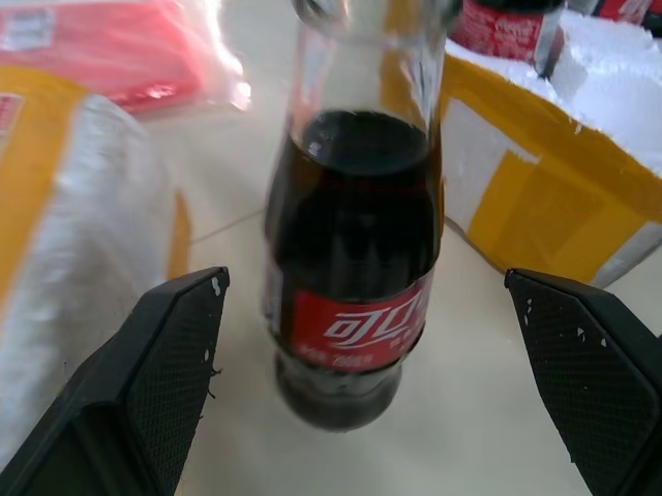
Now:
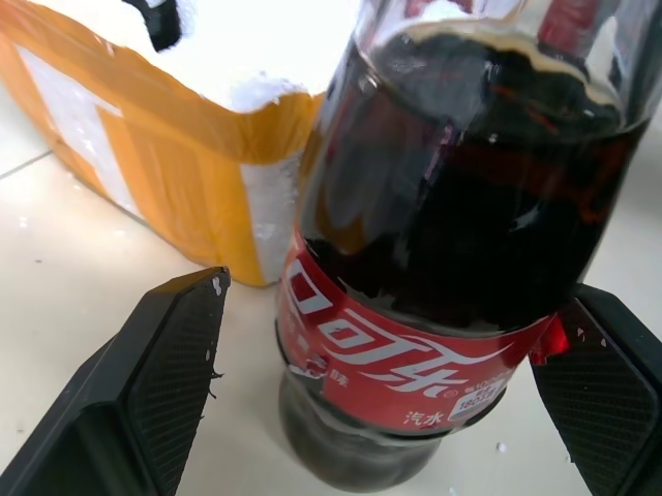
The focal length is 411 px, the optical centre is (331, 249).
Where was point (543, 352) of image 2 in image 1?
on the gripper
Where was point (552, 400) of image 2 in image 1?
on the gripper
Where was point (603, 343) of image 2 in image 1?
on the gripper
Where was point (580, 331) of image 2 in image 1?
on the gripper
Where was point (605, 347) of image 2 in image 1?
on the gripper
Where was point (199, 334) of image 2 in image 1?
on the gripper
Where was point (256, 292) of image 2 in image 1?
hidden
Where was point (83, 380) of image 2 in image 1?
on the gripper
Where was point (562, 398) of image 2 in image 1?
on the gripper
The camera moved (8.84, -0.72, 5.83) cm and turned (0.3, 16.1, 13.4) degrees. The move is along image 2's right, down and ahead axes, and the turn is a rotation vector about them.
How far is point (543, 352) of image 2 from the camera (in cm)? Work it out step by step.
Same point in image 1: it moves with the camera, so can't triangulate
Depth by eye ≈ 8.6 cm
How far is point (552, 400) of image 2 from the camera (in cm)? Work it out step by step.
Same point in image 1: it moves with the camera, so can't triangulate
Depth by eye ≈ 8.3 cm
